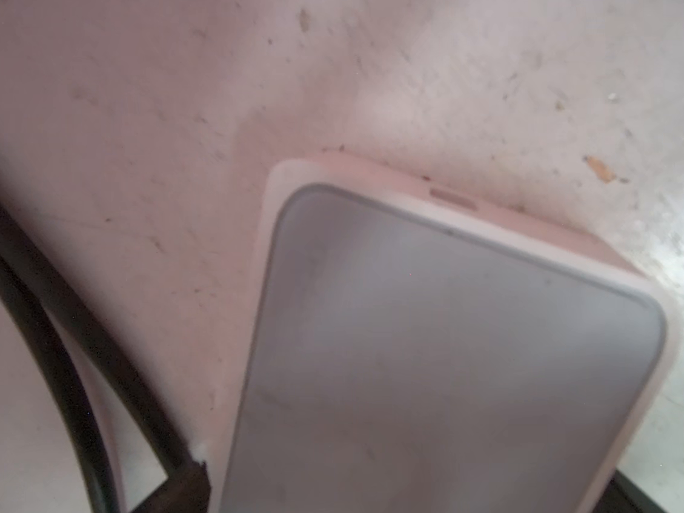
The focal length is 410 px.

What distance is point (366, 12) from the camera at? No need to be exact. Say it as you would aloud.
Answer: Eight centimetres.
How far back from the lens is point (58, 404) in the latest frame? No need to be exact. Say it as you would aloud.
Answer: Eleven centimetres.
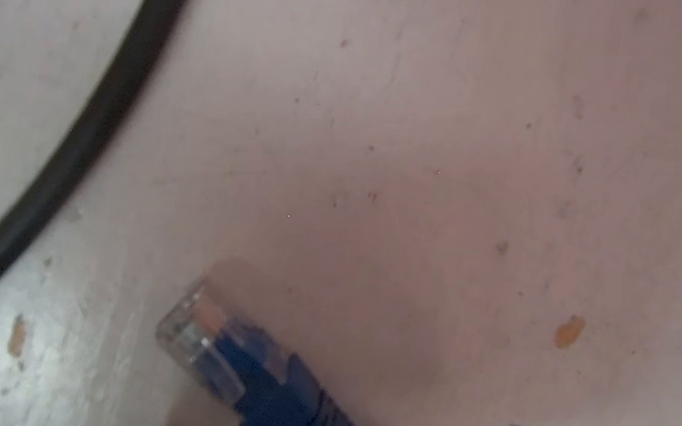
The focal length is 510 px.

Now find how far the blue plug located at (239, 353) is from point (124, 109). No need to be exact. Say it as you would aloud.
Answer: Four centimetres.
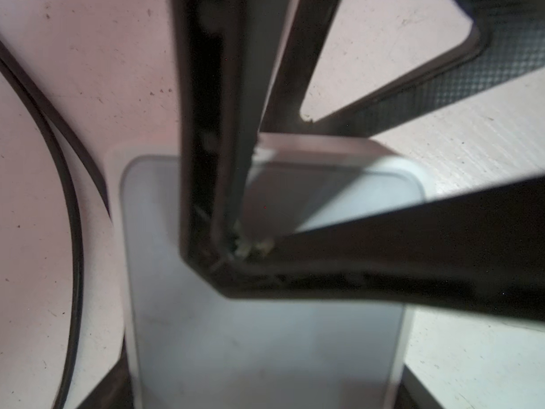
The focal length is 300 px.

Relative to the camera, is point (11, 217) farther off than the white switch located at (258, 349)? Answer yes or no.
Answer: Yes.
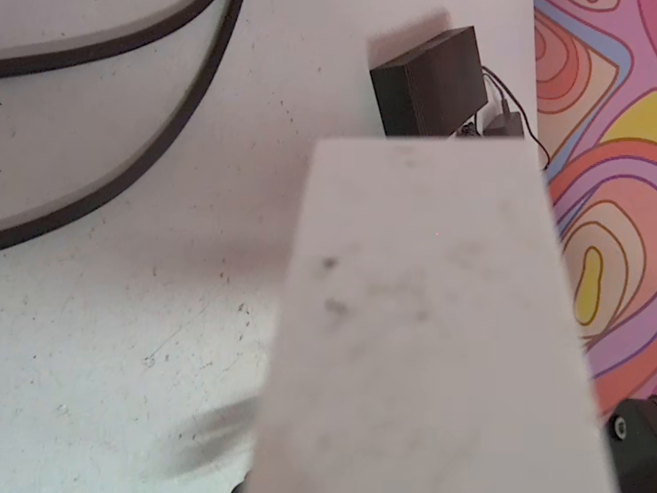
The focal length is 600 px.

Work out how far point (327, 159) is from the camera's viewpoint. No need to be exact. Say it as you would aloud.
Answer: Seven centimetres.
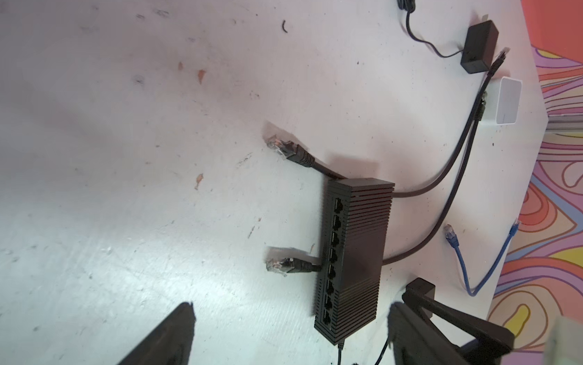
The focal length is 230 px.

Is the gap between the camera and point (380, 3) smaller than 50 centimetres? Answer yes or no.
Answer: Yes.
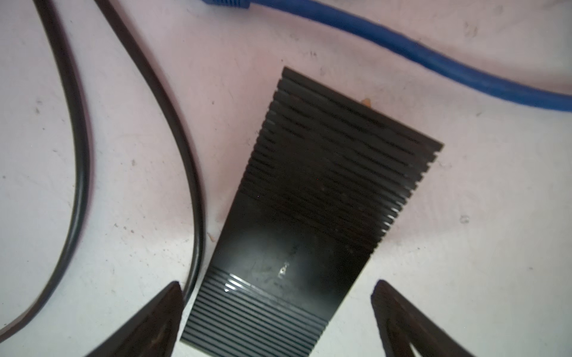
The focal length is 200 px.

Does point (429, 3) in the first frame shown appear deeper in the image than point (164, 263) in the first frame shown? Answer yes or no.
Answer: No.
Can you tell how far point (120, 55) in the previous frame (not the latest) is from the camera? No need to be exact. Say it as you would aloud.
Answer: Thirteen centimetres.
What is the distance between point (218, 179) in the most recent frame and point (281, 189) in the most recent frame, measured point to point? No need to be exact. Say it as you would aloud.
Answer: Five centimetres.
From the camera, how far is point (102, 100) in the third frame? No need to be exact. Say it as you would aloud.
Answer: Eighteen centimetres.
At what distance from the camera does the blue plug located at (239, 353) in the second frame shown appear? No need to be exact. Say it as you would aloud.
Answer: Nine centimetres.
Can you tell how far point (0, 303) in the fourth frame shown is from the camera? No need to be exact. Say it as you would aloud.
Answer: Twenty-three centimetres.
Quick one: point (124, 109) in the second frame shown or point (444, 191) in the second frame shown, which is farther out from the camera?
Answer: Point (444, 191) in the second frame shown.
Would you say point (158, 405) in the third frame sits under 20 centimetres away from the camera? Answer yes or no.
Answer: Yes.
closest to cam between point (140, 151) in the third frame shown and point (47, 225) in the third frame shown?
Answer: Point (140, 151) in the third frame shown.
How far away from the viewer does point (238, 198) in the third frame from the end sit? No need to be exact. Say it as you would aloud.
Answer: Thirty-two centimetres.
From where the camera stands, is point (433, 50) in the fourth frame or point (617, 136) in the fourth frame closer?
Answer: Point (433, 50) in the fourth frame.
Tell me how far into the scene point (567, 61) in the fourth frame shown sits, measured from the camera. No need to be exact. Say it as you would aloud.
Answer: Seventy-six centimetres.
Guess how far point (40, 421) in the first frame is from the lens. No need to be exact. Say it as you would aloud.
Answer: Thirteen centimetres.
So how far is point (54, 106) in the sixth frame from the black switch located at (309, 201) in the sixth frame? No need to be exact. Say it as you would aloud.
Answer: Fifteen centimetres.
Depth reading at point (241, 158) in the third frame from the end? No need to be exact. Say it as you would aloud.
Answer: Thirty-two centimetres.
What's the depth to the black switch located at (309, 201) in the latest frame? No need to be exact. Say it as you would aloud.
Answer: Nine centimetres.
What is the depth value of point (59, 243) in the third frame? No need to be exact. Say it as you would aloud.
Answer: Nineteen centimetres.
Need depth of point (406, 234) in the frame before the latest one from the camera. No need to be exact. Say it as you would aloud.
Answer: Thirty-two centimetres.
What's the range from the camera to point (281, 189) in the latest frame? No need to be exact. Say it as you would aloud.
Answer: Nine centimetres.
